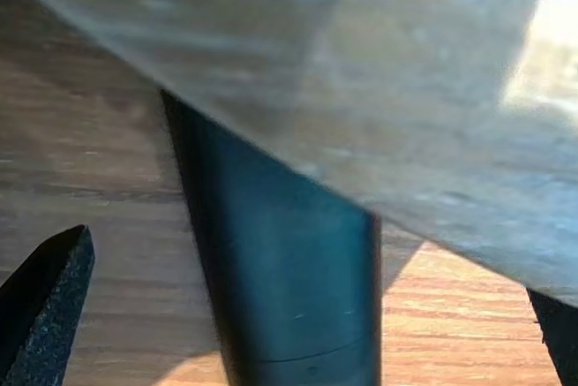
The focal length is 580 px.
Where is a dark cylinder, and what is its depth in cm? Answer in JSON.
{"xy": [293, 346], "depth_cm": 15.4}
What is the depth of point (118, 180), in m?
0.146
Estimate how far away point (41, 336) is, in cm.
10.0
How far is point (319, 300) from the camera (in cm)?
14.5
